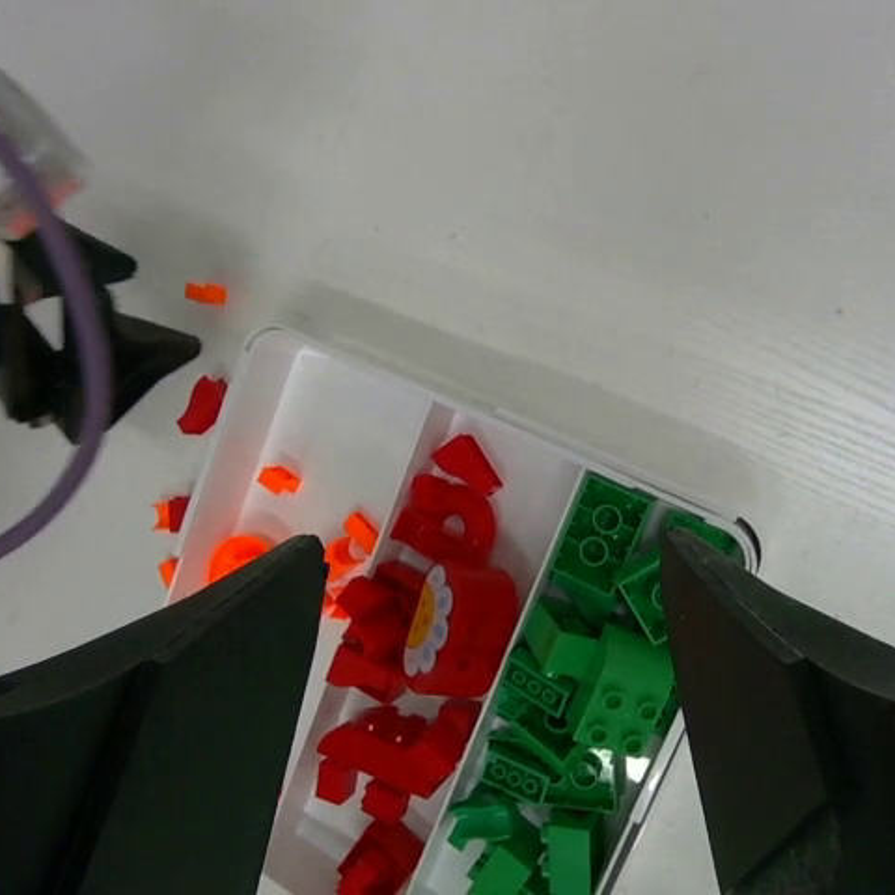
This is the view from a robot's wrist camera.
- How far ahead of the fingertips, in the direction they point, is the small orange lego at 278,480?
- About 6.4 in, forward only.
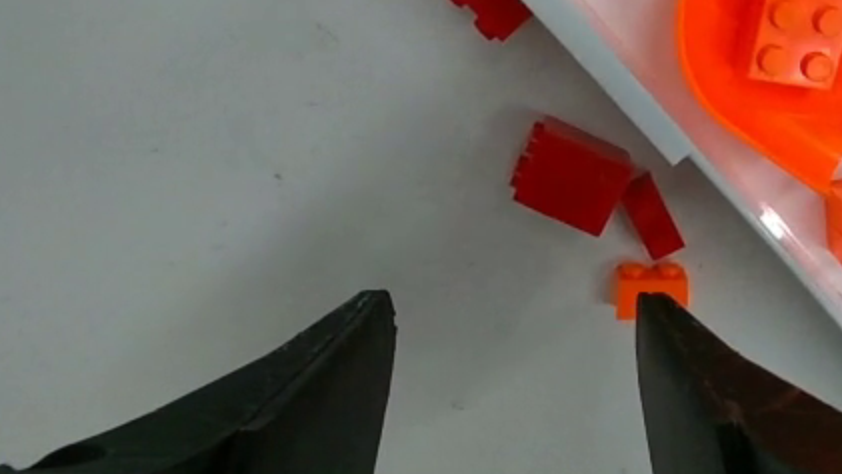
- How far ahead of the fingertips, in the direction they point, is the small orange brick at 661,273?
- About 0.8 in, forward only.
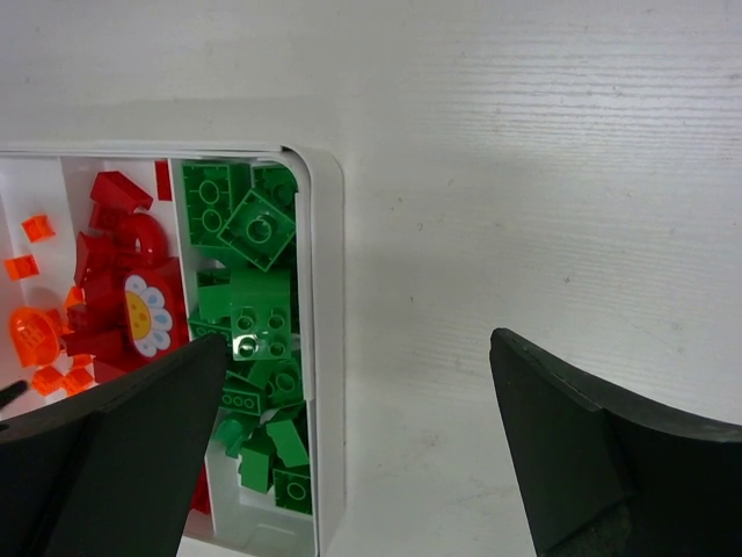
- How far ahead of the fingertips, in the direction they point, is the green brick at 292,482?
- About 0.5 in, forward only.
